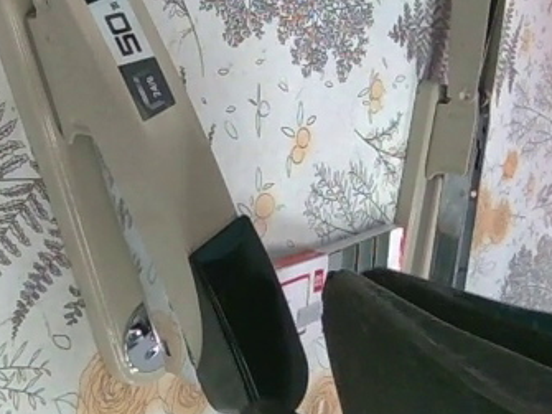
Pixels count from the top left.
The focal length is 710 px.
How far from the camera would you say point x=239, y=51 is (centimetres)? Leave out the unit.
27.8
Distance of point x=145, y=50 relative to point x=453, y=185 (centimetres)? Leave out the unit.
24.5
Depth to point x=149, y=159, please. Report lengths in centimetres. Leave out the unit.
18.3
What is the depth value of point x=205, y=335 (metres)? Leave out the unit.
0.205
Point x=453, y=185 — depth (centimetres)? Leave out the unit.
39.2
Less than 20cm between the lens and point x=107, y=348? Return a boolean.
false
